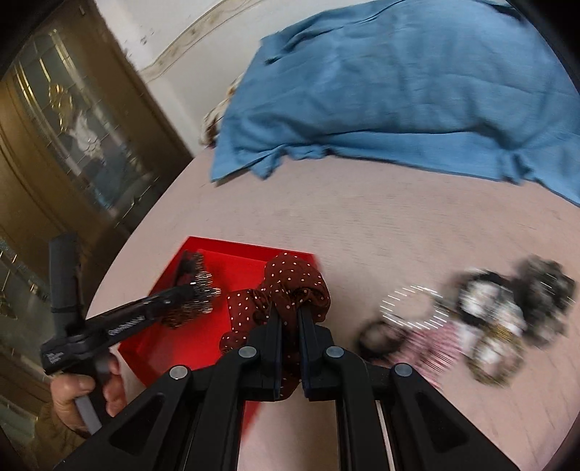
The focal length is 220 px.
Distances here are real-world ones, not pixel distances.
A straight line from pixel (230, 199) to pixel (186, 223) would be 0.118 m long.
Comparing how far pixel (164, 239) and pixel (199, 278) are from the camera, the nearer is pixel (199, 278).
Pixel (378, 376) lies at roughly 0.063 m from the camera.
